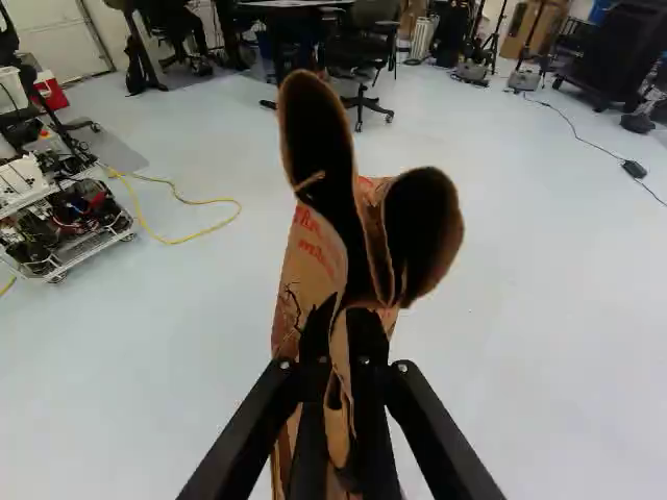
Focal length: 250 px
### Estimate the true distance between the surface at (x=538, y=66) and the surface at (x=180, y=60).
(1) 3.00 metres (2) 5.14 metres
2

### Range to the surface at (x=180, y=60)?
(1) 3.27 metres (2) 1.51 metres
1

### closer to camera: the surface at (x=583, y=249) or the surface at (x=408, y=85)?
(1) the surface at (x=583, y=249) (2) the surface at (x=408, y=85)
1

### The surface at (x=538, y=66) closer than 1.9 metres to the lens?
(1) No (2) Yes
1

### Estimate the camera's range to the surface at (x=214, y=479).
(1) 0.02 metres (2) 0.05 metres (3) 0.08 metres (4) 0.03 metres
3

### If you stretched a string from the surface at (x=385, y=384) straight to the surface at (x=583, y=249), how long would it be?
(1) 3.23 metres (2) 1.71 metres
2

